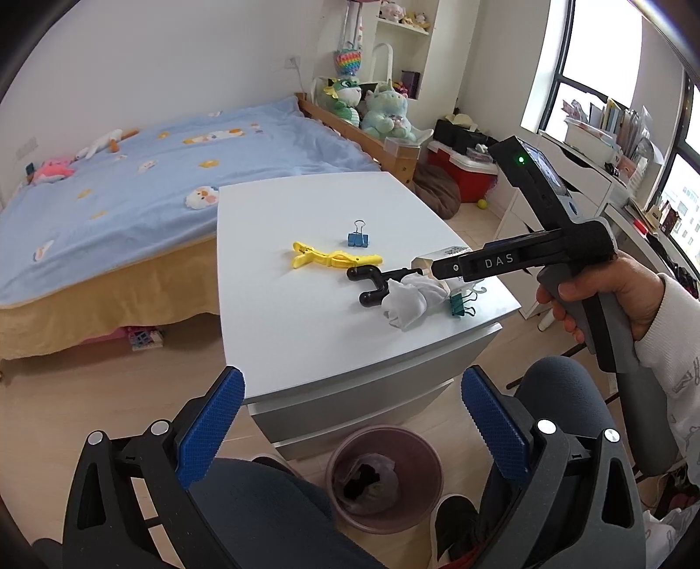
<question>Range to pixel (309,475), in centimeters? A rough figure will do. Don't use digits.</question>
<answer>Fifty-four centimetres</answer>
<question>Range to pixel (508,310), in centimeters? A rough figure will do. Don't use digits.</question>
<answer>Thirty centimetres</answer>
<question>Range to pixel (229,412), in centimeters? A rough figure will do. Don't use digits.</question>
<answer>Nine centimetres</answer>
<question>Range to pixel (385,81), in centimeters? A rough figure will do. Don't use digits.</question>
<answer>One hundred sixteen centimetres</answer>
